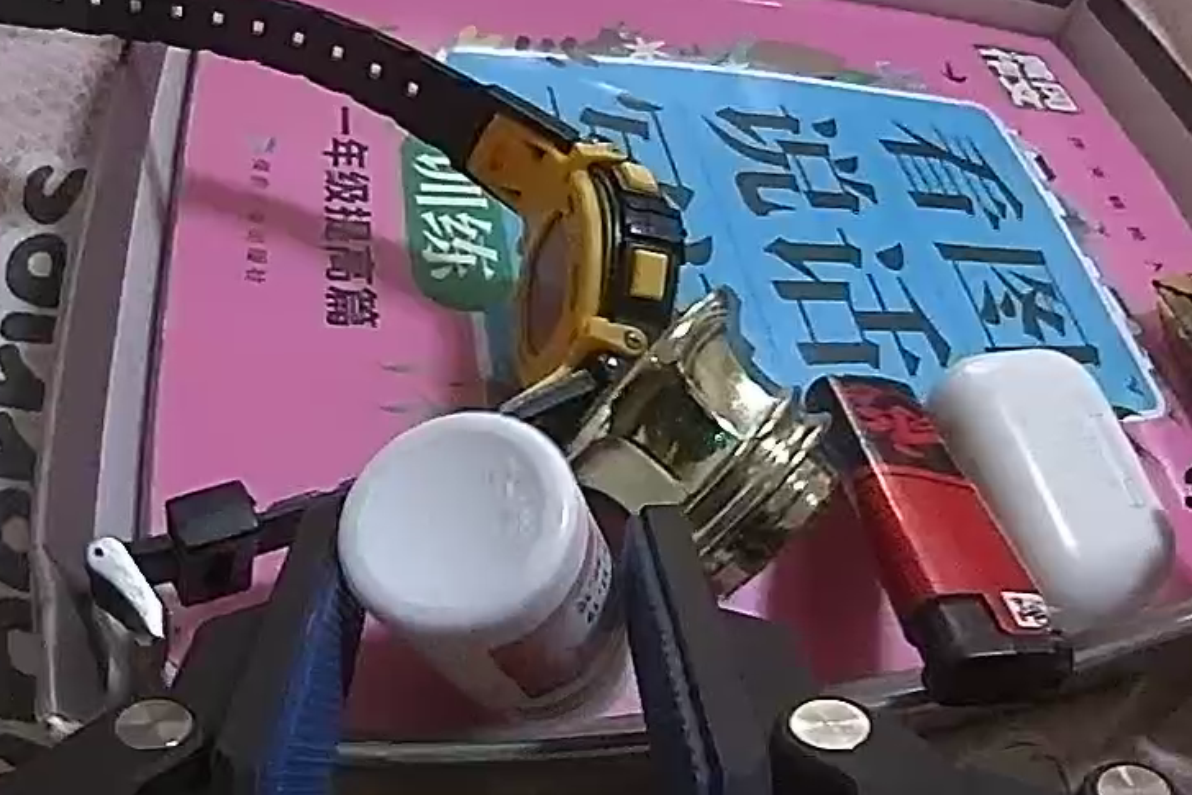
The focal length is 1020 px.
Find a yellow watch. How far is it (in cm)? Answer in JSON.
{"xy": [596, 238], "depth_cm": 15.2}
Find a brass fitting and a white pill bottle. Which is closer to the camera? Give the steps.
Brass fitting: pixel (710, 435), depth ≈ 13.6 cm
White pill bottle: pixel (481, 558), depth ≈ 10.2 cm
Compare the depths: 10.2 < 13.6
Closer: white pill bottle
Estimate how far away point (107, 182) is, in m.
0.159
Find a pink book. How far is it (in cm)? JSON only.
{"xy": [292, 197], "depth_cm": 19.9}
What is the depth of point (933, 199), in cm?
24.1
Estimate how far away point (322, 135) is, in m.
0.212
